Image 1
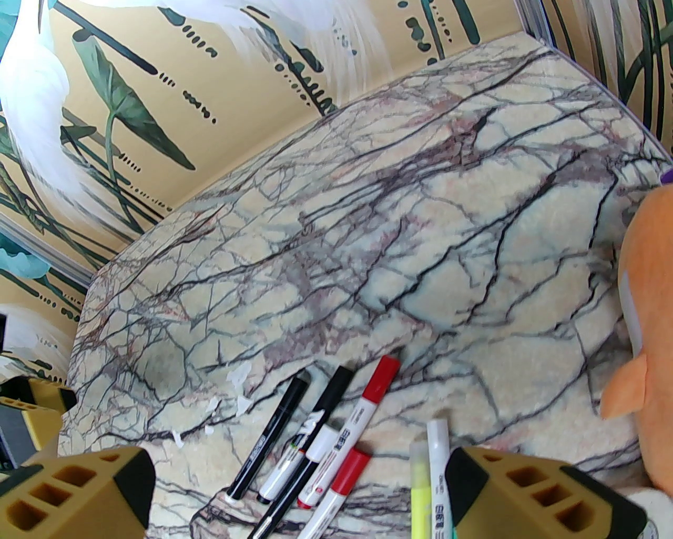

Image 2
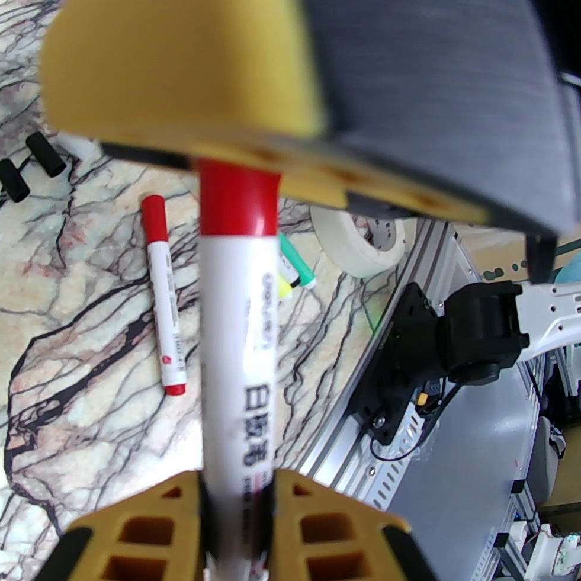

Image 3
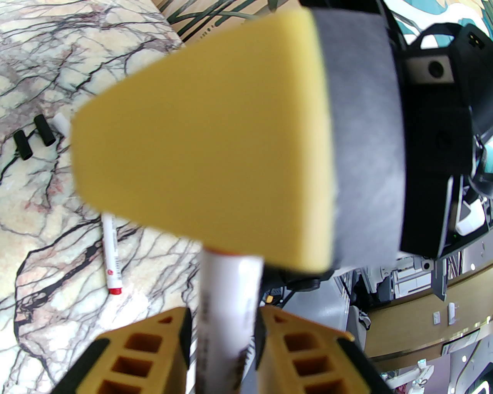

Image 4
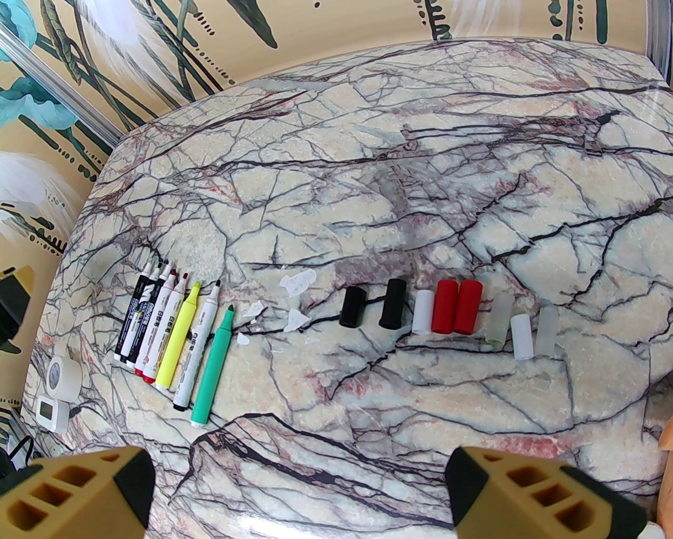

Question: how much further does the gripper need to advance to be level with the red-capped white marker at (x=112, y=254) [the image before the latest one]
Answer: 12.9cm

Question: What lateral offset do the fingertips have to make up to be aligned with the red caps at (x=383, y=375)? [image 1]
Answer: 5.8cm to the right

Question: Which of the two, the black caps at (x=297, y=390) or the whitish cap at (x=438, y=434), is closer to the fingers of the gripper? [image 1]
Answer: the whitish cap

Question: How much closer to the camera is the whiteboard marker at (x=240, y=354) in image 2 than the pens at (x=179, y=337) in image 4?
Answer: 27.5cm

